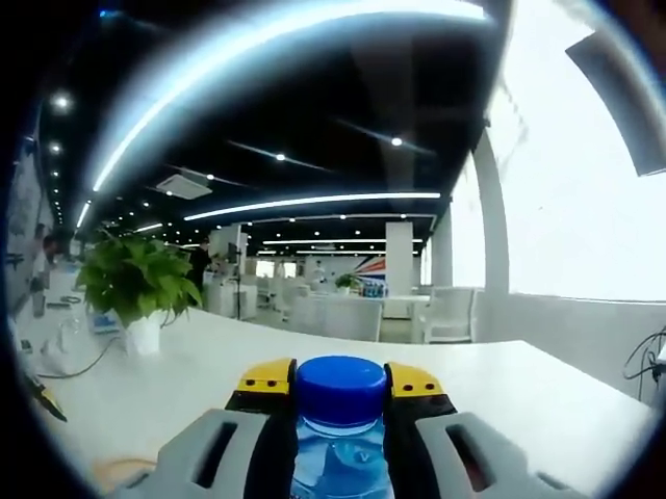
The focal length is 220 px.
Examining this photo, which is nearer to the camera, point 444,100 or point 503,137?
point 503,137

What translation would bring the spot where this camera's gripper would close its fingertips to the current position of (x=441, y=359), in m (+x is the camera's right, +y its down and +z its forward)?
(0.316, 0.285, 0.485)

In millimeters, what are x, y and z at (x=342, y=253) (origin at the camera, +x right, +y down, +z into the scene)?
(26, -58, 5169)

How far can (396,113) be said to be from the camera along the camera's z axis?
2.245 metres

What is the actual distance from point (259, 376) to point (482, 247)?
2901mm

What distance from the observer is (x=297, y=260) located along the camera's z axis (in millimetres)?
5203

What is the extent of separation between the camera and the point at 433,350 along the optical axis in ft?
2.330

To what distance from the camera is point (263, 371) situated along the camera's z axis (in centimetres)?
8.4

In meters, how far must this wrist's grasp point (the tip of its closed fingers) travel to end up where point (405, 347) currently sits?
0.755

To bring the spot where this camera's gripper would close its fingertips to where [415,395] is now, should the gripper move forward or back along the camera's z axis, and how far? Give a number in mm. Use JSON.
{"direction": "back", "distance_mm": 57}

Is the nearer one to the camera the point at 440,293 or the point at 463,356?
the point at 463,356

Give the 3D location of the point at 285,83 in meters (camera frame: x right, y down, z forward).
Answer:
(-0.604, -1.852, 1.778)

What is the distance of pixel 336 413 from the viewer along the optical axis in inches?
2.80

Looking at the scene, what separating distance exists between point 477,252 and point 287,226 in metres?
4.205

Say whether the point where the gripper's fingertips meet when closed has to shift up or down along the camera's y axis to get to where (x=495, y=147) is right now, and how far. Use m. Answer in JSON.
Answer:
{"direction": "up", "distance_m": 1.261}

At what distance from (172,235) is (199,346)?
6009mm

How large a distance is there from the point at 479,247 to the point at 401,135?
6.004 ft

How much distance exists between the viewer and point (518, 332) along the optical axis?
1291mm

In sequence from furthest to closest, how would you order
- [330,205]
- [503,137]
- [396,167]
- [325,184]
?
[330,205] > [325,184] > [396,167] > [503,137]

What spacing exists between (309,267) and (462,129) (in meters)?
4.220

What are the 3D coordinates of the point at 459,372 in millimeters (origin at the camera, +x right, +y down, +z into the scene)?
(325, 324, 484)

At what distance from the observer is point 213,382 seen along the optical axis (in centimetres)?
37.7

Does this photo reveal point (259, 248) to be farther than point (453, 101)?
Yes

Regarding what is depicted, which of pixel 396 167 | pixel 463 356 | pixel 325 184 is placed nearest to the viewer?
pixel 463 356

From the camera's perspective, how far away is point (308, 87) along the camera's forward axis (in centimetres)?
186.7

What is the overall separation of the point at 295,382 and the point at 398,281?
485.6 centimetres

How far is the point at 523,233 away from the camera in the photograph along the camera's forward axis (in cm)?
138.2
